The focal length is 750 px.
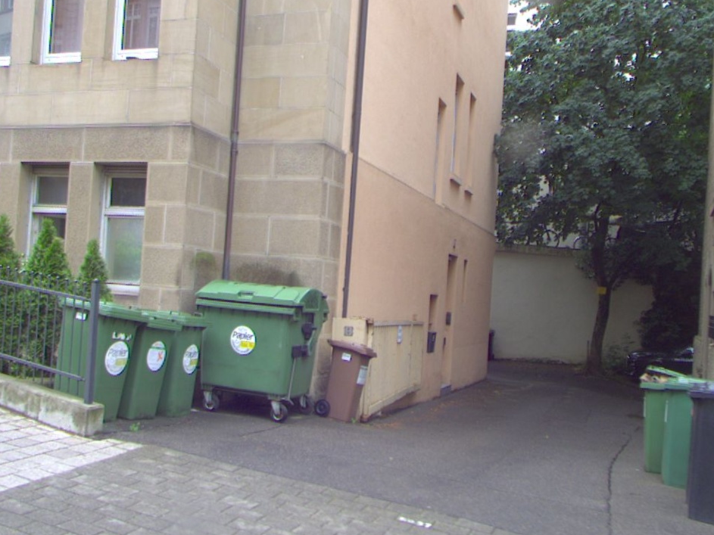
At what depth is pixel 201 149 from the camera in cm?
870

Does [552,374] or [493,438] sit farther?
[552,374]

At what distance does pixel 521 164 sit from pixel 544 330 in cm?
945

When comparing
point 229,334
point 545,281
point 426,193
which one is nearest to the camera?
point 229,334

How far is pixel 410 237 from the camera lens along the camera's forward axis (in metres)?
12.6

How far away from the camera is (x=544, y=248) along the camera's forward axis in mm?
27183

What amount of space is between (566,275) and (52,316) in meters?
22.5

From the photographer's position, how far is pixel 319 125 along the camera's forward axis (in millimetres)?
9116

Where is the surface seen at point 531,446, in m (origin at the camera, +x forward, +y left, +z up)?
(9.20, -2.14, -2.13)

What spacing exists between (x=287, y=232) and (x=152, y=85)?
7.49ft

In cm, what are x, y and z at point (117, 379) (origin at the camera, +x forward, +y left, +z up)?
(670, 217, -98)

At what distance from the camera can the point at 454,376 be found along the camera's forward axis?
16381 millimetres

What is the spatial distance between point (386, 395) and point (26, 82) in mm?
6177

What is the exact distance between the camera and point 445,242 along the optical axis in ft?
49.3

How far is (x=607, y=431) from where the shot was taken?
480 inches

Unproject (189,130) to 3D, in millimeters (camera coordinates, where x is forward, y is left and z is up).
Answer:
(8539, 1916, 1506)

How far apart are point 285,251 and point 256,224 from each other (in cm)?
51

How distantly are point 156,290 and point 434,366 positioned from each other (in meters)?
7.34

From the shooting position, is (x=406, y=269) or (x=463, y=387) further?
(x=463, y=387)

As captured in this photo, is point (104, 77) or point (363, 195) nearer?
point (104, 77)

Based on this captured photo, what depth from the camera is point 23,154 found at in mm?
9281

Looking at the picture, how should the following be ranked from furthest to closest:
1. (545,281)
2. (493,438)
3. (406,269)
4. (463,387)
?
1. (545,281)
2. (463,387)
3. (406,269)
4. (493,438)

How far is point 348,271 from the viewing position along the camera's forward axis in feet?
32.3
